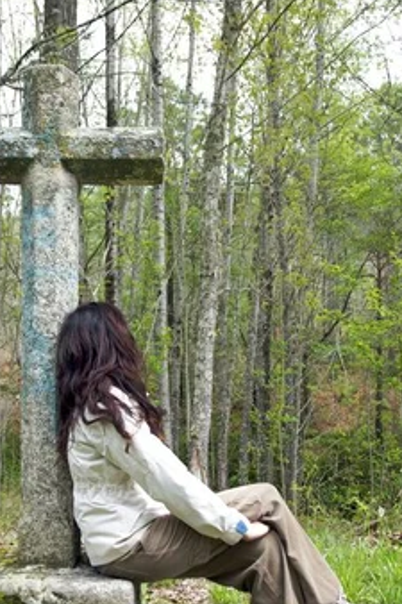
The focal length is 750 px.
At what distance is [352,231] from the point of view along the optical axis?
17734 mm

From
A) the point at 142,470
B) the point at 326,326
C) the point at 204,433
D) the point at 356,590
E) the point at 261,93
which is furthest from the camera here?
the point at 326,326

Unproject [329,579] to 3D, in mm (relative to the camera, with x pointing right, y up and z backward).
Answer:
(519, -1123, -3017)

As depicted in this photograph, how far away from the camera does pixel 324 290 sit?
622 inches

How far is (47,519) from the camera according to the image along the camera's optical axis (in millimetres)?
3018

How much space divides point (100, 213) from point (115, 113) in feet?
14.5

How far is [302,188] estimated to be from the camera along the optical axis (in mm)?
13645

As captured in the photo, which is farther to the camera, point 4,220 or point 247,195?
point 247,195

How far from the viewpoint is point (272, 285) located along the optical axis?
1384cm

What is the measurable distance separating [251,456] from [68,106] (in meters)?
15.0

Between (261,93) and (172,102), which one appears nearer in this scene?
(261,93)

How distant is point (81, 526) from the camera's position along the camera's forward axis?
288cm

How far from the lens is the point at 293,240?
42.3ft

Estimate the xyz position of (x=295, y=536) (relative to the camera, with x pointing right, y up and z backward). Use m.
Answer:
(0.37, -0.93, -2.94)

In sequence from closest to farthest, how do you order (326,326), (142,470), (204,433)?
(142,470) < (204,433) < (326,326)

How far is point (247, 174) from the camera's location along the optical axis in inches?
555

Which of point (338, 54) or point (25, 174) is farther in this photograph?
point (338, 54)

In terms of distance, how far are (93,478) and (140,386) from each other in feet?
1.32

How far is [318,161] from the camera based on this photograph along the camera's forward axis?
1356 centimetres

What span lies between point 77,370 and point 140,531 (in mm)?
672

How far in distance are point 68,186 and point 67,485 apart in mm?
1261

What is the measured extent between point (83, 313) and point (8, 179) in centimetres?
73

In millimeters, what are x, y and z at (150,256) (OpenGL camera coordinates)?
(-713, 640, -10596)
